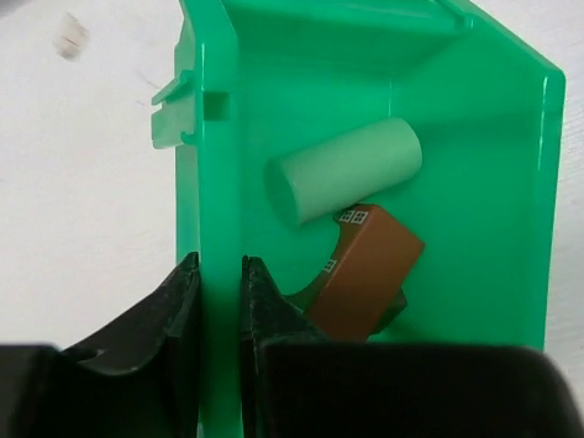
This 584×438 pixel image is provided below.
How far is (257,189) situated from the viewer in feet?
0.659

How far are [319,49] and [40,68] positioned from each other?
0.263m

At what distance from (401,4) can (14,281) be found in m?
0.330

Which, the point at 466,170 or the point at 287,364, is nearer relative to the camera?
the point at 287,364

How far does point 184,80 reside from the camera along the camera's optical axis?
12.5 cm

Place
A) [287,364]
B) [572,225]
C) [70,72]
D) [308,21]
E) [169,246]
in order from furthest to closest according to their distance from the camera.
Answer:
[70,72], [169,246], [572,225], [308,21], [287,364]

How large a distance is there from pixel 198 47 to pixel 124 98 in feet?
0.802

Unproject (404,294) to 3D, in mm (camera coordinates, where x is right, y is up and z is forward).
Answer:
(49, -33, 220)

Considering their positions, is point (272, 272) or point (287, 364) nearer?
point (287, 364)

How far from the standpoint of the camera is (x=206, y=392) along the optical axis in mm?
115

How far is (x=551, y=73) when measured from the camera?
0.159 meters

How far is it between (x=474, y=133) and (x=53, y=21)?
0.322 m

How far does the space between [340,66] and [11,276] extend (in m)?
0.298

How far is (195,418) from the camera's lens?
0.109m

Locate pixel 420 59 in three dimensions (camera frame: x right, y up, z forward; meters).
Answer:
(0.053, 0.066, 0.205)

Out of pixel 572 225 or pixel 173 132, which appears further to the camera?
pixel 572 225

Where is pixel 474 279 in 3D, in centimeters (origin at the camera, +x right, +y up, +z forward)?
(6.6, -2.2, 18.5)

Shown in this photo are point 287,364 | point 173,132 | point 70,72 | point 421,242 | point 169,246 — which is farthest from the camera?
point 70,72

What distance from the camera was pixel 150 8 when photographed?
1.089 ft

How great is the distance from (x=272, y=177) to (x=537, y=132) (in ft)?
0.306

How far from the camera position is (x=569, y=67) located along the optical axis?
0.904 feet

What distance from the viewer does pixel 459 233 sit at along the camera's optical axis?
192 mm

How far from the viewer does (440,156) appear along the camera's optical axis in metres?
0.201
